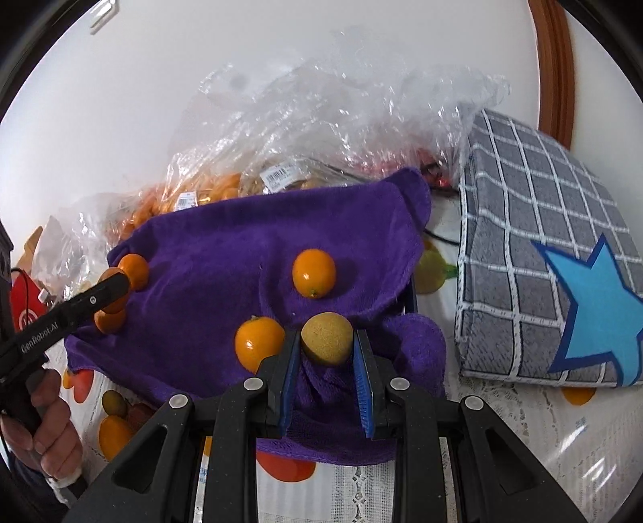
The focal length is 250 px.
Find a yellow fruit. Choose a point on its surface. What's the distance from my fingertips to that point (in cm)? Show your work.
Where the fingertips would meet: pixel (328, 342), depth ≈ 12.9 cm
Yellow fruit: pixel (326, 334), depth ≈ 10.9 cm
Ahead = object depth - fingertip depth = 10.9 - 12.9 = -2.0 cm
Right of the fingertips ≈ -0.1 cm
Down from the fingertips ≈ -0.9 cm
Total distance = sqrt(ahead^2 + right^2 + down^2) = sqrt((-2.0)^2 + (-0.1)^2 + (-0.9)^2) = 2.2 cm
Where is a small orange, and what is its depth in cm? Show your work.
Position in the image: (313, 267)
Edges: (314, 248), (314, 298)
Size in pixels = 298 - 248 = 50 px
Real size ≈ 3.4 cm
Depth = focal length * real size / size in pixels = 250 * 3.4 / 50 = 17.0 cm
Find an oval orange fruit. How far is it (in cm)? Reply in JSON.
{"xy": [135, 266], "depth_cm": 21.2}
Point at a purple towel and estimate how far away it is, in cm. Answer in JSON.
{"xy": [222, 260], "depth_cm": 23.4}
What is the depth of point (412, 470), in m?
0.042
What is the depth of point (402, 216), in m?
0.180
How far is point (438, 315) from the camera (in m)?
0.159
